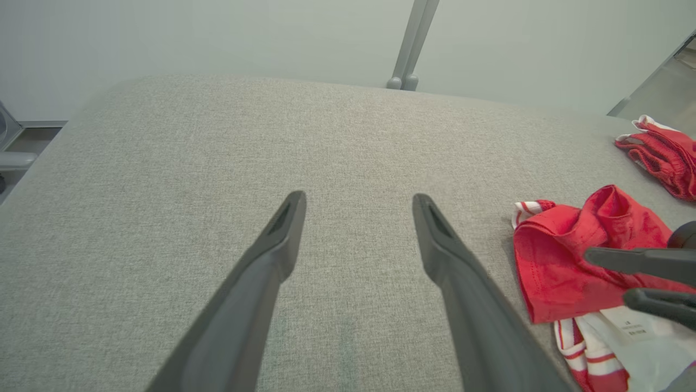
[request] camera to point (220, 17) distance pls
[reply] Its depth is about 53.0 centimeters.
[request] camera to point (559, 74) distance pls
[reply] Its depth is about 77.6 centimeters.
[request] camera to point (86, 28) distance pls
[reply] Its depth is about 49.6 centimeters.
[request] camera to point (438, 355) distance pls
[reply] Its depth is about 19.2 centimeters.
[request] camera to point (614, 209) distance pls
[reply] Its depth is about 21.9 centimeters.
